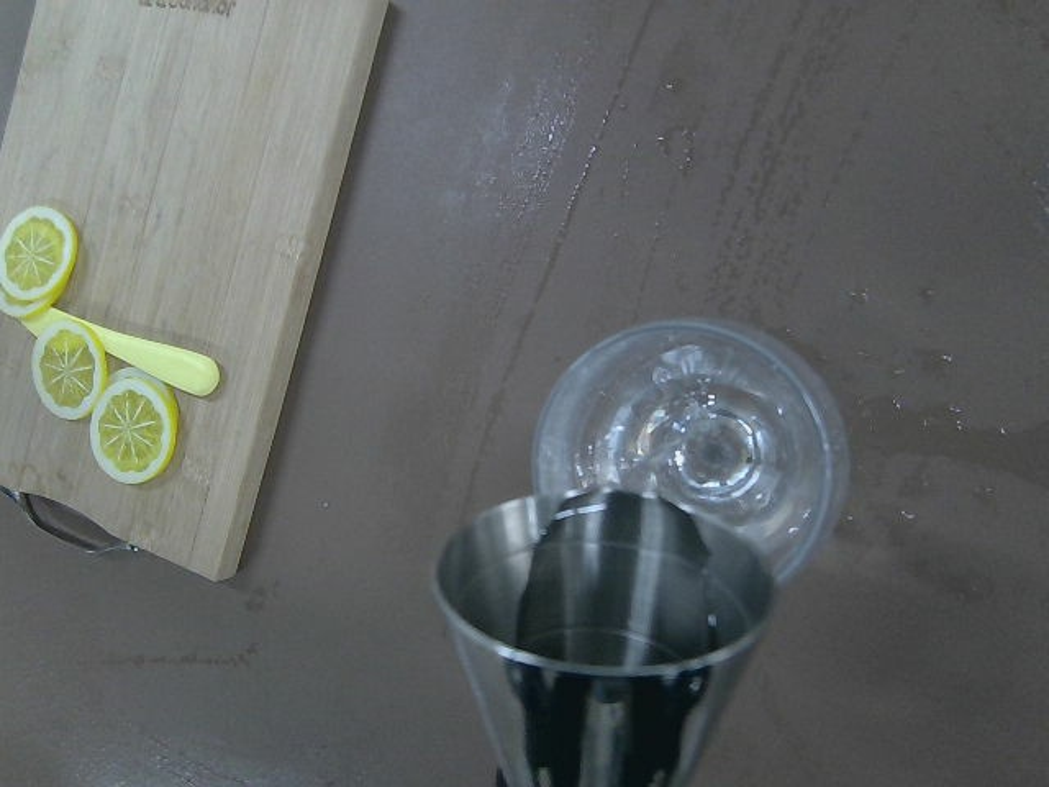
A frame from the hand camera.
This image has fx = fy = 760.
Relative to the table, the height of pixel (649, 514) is 17 centimeters.
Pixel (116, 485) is 2 centimeters above the table.
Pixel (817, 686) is 0 centimeters above the table.
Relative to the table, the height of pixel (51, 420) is 2 centimeters.
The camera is 36 centimeters above the table.
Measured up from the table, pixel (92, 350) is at 3 centimeters.
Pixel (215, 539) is 2 centimeters above the table.
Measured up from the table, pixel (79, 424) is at 2 centimeters.
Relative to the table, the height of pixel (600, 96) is 0 centimeters.
